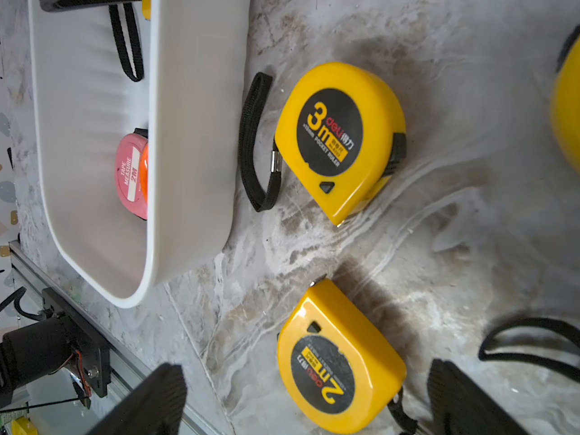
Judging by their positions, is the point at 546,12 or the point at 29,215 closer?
the point at 546,12

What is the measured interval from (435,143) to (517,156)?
3.0 centimetres

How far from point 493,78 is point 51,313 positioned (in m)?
0.575

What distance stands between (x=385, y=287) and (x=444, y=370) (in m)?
0.064

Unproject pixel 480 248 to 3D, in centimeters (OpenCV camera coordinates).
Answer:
(7.9, 1.2, 12.2)

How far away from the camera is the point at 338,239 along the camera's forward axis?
165mm

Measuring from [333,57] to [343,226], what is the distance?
8.2 centimetres

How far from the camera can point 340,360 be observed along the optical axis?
0.143m

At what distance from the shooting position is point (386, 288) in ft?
0.495

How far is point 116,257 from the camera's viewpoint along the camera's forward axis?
0.766 ft

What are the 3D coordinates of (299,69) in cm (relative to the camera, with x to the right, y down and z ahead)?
(0.6, -7.6, 16.5)

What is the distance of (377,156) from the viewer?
0.117 m

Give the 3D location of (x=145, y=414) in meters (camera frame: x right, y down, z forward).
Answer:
(-0.035, 0.045, 0.079)

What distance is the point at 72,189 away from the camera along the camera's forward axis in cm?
25.7

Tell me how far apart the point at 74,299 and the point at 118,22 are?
1.133 ft

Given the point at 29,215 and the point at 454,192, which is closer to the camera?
the point at 454,192

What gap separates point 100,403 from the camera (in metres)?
0.406

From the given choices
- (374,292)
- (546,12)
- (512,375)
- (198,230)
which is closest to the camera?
(546,12)

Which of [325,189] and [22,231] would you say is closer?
[325,189]

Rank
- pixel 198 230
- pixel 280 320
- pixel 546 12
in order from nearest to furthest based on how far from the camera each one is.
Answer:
pixel 546 12 < pixel 198 230 < pixel 280 320

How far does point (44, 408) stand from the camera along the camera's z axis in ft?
1.972

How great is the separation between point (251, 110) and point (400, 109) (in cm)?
9.3

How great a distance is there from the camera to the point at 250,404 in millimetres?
230
